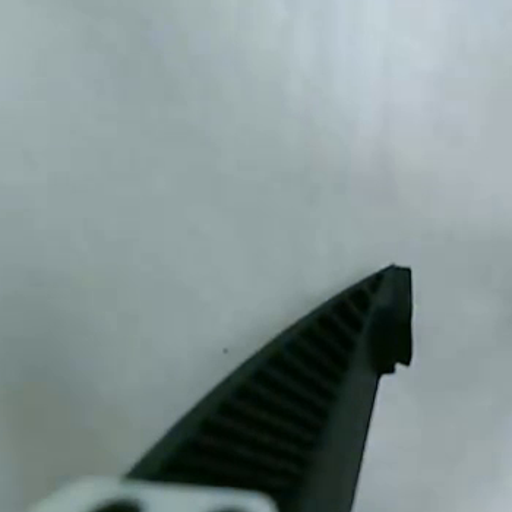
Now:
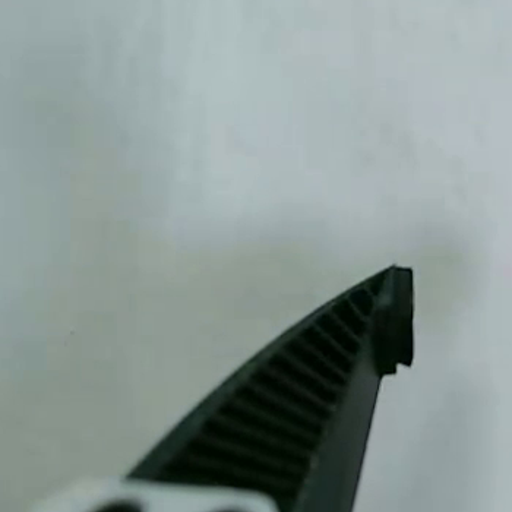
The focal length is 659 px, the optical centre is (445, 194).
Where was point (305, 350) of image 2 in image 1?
on the gripper
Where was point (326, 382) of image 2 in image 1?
on the gripper
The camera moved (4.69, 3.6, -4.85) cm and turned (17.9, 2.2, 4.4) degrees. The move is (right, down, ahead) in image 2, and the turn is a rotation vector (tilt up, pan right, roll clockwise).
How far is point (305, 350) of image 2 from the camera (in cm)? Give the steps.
Same point in image 1: it moves with the camera, so can't triangulate
Depth ≈ 10.5 cm
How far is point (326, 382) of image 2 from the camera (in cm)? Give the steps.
Same point in image 1: it moves with the camera, so can't triangulate
Depth ≈ 10.0 cm
